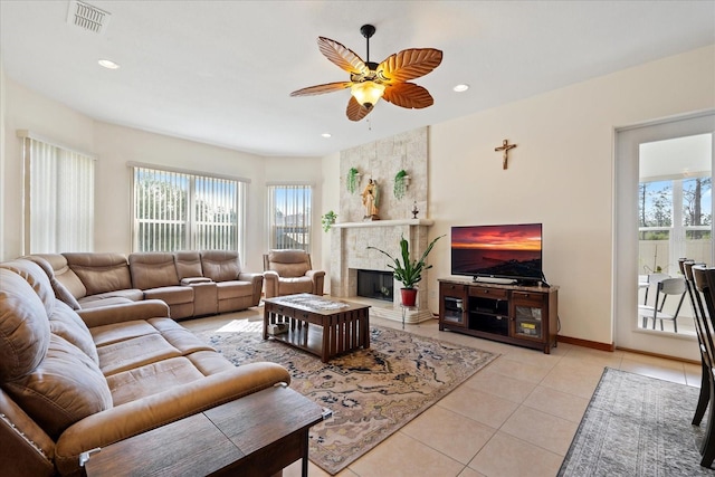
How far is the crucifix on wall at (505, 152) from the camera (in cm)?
407.0
